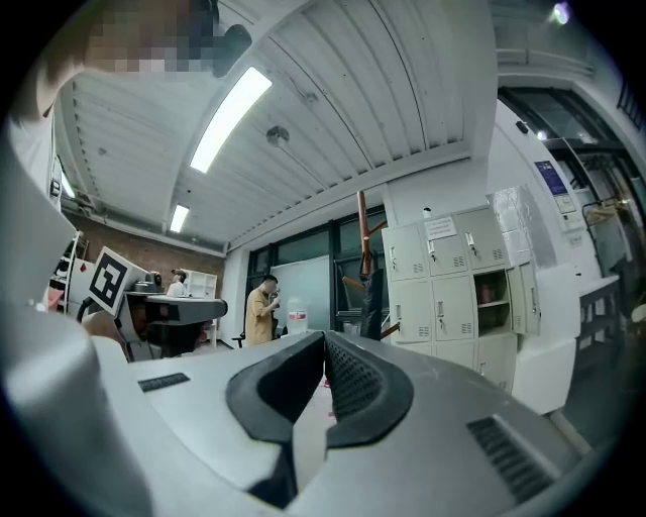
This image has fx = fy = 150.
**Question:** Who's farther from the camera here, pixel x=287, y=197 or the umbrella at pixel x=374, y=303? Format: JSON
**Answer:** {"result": "pixel x=287, y=197"}

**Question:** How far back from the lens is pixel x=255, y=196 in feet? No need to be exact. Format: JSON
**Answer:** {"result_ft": 8}

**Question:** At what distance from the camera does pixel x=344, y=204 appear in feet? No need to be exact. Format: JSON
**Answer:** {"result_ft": 7}

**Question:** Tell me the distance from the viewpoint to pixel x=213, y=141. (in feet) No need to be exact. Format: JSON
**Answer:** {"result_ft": 3}

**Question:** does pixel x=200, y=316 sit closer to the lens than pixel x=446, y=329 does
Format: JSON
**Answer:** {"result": true}

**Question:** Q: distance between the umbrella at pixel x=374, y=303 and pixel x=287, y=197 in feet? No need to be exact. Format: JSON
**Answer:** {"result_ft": 8}

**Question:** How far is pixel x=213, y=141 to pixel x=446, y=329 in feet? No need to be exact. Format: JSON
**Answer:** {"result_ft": 8}

